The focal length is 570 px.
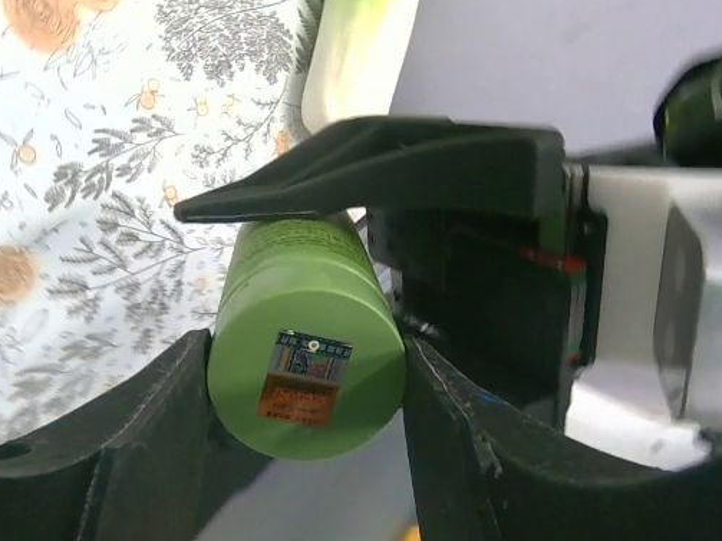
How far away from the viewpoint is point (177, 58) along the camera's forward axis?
36.1cm

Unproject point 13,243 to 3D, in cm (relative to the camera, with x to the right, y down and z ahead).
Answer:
(-18.0, -1.4, 27.6)

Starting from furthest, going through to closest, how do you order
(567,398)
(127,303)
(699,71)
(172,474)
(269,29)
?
(269,29) > (127,303) > (699,71) > (567,398) > (172,474)

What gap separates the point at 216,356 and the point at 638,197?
0.380 ft

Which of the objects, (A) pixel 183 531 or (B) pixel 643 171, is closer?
(A) pixel 183 531

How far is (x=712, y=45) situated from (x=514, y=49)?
0.167 metres

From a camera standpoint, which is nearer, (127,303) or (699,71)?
(699,71)

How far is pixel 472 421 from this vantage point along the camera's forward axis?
90 mm

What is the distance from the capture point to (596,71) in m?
0.559

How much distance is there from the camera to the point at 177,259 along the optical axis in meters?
0.375

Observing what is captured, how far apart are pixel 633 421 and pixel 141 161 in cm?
38.8

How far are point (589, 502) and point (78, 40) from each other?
339 mm

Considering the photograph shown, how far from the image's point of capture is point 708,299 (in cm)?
11.4

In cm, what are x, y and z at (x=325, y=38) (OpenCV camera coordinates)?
(-3.0, -18.8, 45.8)

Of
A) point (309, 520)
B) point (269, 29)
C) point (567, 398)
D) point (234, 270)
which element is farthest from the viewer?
point (309, 520)

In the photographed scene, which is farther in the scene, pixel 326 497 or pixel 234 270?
pixel 326 497

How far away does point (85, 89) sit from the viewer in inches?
12.03

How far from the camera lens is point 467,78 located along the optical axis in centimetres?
61.5

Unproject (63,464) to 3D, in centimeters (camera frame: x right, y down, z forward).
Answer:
(-3.5, 2.3, 6.3)

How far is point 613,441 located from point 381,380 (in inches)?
13.57

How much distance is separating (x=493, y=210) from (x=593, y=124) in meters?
0.486

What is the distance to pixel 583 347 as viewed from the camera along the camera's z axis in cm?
17.5

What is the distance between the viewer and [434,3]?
59.5cm
